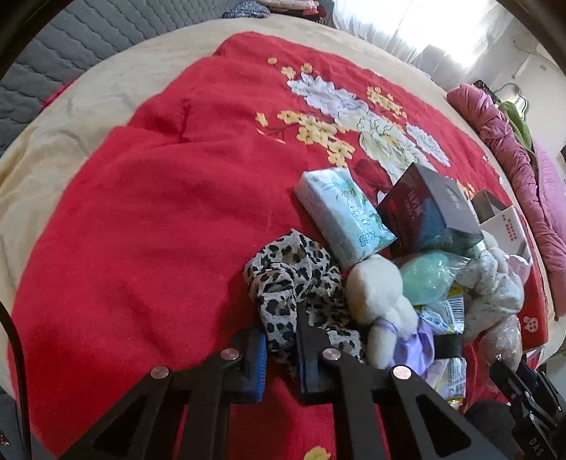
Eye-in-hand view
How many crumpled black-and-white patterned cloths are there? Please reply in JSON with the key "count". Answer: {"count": 1}
Which is nearer in depth, the cream plush bear seen at (x=378, y=292) or the pale blue tissue pack seen at (x=340, y=214)? Answer: cream plush bear
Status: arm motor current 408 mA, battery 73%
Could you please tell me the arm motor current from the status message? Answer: The arm motor current is 408 mA.
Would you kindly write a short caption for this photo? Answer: A robot gripper reaches over a red floral cloth with assorted items piled to one side.
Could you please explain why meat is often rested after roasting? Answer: Resting lets the juices settle back through the meat, so less is lost when it is carved.
Point (x=394, y=244) vs the red floral blanket seen at (x=142, y=214), which is nearer the lens? Answer: red floral blanket seen at (x=142, y=214)
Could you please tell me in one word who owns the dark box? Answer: Unknown
Tell me how far into the scene point (x=126, y=254) sits, measured from the camera. (Unit: mm) Answer: 121
